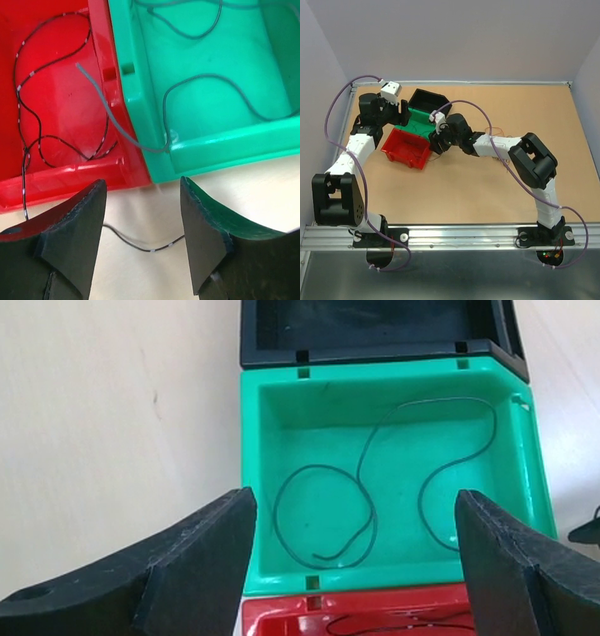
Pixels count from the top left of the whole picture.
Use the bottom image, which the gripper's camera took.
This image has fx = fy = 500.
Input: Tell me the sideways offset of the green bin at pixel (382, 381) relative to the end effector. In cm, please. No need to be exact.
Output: Right 1 cm.
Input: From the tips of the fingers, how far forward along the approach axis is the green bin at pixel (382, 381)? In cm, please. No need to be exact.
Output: 12 cm.
